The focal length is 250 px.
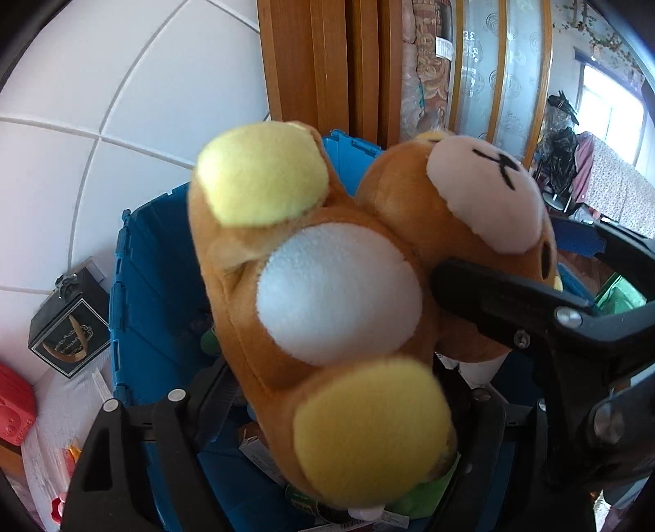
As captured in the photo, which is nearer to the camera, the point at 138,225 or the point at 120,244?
the point at 120,244

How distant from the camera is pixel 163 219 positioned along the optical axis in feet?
1.162

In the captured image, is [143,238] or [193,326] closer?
[143,238]

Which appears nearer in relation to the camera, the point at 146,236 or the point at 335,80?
the point at 146,236

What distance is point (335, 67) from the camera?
48.2cm

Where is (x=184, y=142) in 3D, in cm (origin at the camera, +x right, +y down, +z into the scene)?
(-35.8, -34.0, 49.5)

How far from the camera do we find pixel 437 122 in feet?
2.672

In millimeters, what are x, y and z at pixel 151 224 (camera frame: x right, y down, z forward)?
(-296, -90, 345)

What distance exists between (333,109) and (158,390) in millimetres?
713

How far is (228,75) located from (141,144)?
0.274 metres

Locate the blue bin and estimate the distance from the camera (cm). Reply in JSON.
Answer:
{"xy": [136, 287], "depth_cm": 26.7}

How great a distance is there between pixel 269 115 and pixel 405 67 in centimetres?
50.5

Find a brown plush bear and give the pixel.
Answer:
(340, 294)

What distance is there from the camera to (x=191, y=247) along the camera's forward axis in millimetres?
411

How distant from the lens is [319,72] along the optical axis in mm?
479

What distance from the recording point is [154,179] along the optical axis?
494mm

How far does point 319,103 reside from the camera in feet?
1.812

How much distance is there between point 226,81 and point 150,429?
2.322ft

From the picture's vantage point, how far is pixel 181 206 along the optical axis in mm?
361

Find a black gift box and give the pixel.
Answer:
(70, 323)
